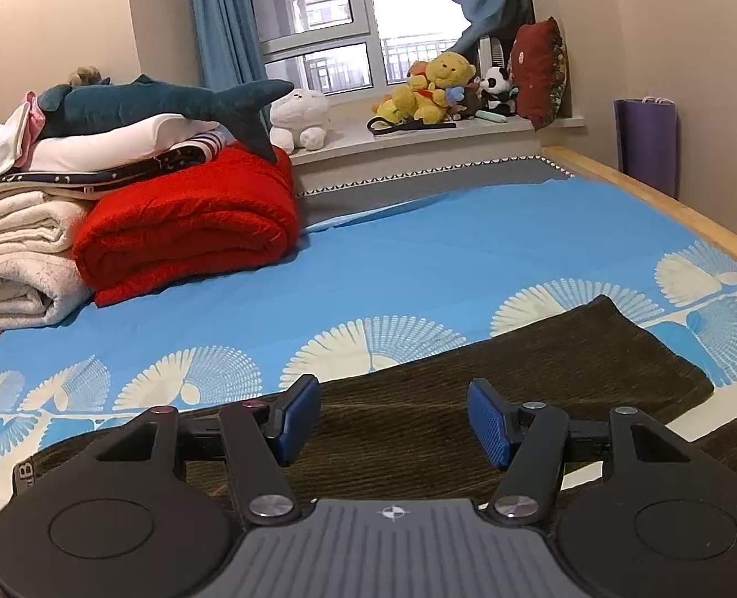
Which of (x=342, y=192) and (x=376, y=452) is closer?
(x=376, y=452)

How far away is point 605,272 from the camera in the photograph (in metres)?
0.61

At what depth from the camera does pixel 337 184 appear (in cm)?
132.5

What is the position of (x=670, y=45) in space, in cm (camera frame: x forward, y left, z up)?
(82.6, -90.5, 77.9)

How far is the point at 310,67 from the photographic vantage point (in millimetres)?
1943

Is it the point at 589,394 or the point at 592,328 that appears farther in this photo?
the point at 592,328

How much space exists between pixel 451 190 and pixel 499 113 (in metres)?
0.50

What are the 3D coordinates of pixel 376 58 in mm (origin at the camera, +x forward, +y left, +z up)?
(1890, -23, 1249)

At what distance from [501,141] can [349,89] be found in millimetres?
1087

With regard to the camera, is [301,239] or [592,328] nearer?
[592,328]

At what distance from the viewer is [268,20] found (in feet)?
5.89

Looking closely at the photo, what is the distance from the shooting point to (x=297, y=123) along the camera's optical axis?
128.1 centimetres

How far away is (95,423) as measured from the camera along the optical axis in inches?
21.09

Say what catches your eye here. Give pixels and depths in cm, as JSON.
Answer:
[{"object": "pants", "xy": [510, 360], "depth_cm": 48.8}, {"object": "folded red blanket", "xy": [187, 226], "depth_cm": 81.9}, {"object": "shark plush", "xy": [177, 103], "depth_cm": 89.6}]

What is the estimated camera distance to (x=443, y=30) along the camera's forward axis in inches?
70.32

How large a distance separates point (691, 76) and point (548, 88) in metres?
0.49

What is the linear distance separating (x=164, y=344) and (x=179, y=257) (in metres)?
0.26

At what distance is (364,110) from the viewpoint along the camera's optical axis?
1.70 metres
